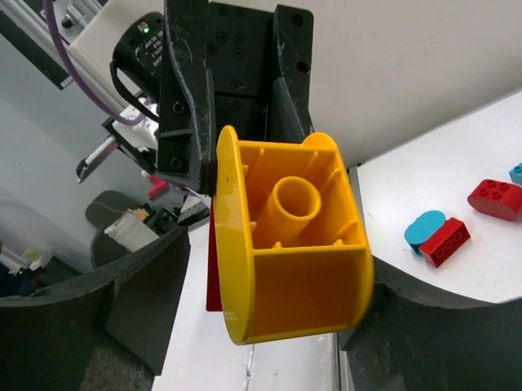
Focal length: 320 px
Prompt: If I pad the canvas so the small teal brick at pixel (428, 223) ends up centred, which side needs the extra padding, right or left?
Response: right

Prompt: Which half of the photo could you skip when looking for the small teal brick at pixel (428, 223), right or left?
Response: left

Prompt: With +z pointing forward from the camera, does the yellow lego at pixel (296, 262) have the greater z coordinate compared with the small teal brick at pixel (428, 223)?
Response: no

